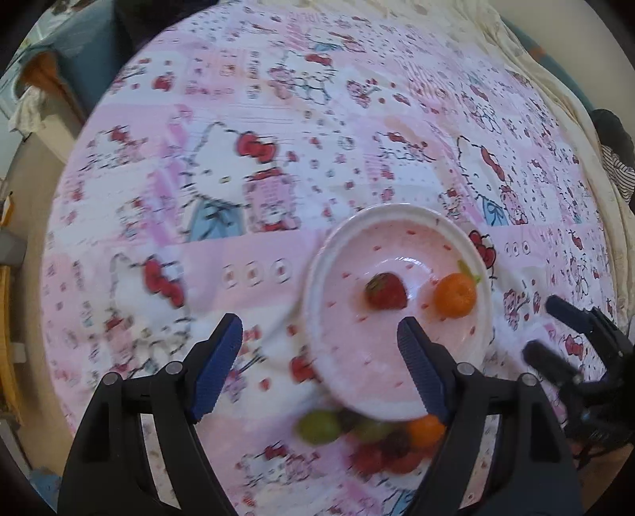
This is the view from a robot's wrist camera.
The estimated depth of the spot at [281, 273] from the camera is 0.196 m.
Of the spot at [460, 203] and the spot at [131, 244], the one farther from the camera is the spot at [460, 203].
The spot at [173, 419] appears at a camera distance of 0.046 m.
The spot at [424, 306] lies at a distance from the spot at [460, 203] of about 0.122 m.
